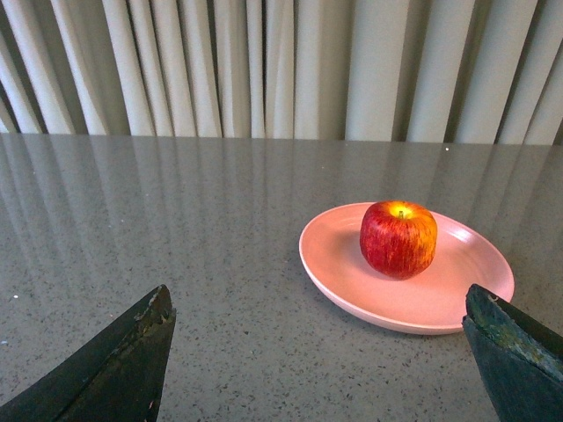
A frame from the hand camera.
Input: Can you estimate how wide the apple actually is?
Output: 6.6 centimetres.
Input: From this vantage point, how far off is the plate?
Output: 31.4 centimetres.
